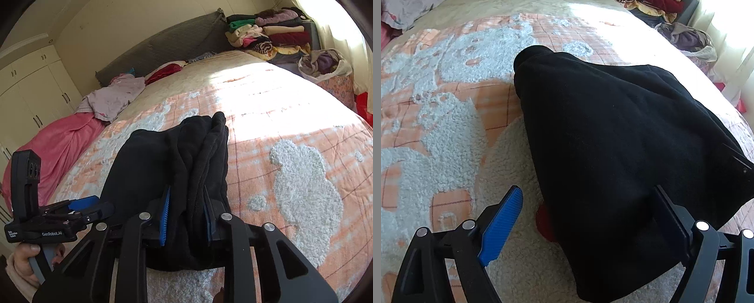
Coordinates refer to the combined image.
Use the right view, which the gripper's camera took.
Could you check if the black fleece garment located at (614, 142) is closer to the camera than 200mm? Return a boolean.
True
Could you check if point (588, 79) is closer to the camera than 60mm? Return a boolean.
False
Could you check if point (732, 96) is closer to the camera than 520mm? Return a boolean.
False
